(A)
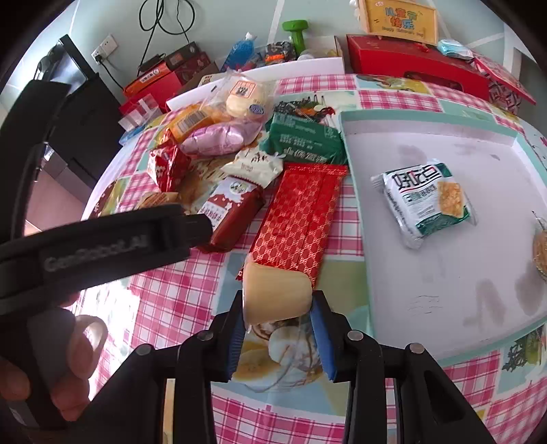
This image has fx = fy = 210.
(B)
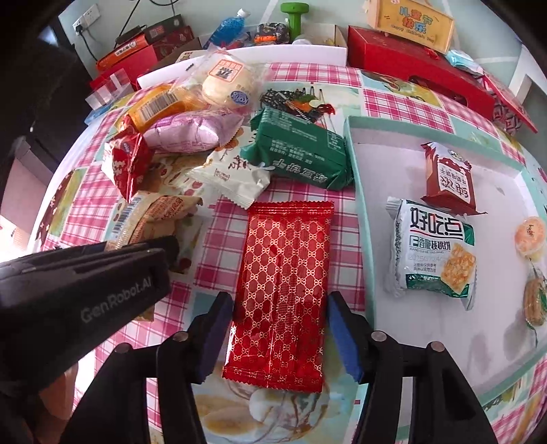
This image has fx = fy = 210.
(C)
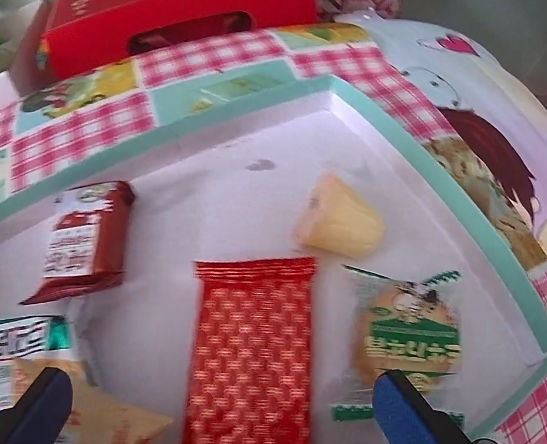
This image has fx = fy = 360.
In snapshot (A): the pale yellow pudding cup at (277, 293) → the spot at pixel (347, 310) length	6 cm
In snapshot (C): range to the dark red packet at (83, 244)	17 cm
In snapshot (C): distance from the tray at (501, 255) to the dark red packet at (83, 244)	22 cm
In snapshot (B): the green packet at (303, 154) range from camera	13 cm
